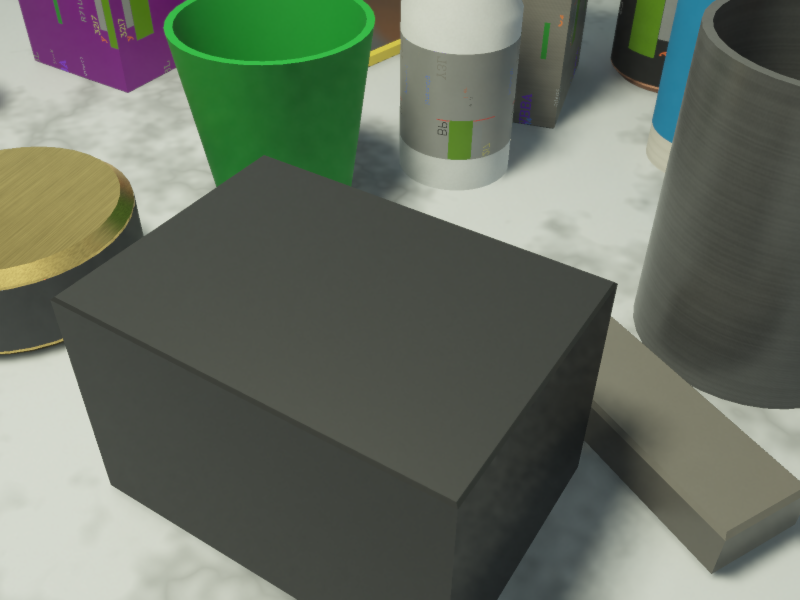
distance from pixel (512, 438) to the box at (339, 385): 3.8 cm
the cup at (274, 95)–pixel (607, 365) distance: 14.3 cm
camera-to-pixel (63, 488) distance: 25.0 cm
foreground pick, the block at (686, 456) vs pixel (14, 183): The block at (686, 456)
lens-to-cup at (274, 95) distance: 29.7 cm
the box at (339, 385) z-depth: 18.3 cm
